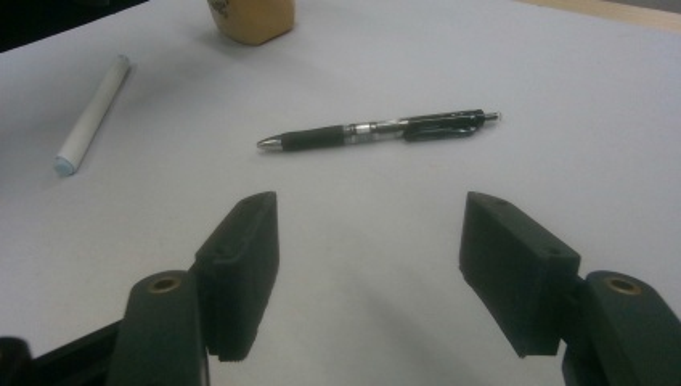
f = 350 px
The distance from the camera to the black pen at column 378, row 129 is 21.5 centimetres.
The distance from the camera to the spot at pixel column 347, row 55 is 29.4 centimetres.
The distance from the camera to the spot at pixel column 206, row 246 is 7.1 centimetres.
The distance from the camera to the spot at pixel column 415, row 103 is 24.1 centimetres.
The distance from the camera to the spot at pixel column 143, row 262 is 17.5 centimetres.
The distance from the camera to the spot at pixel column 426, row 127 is 21.3 centimetres.
